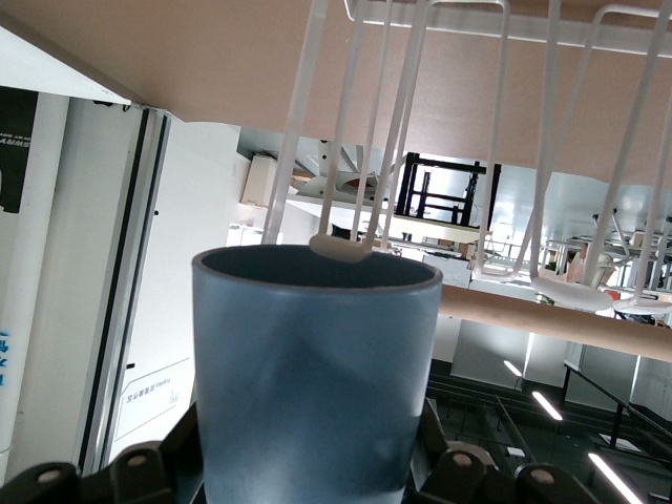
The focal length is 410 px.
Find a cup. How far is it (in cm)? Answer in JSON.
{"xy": [313, 343], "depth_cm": 9.7}
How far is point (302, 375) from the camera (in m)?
0.099
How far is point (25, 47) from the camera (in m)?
0.456
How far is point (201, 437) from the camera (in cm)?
11.8
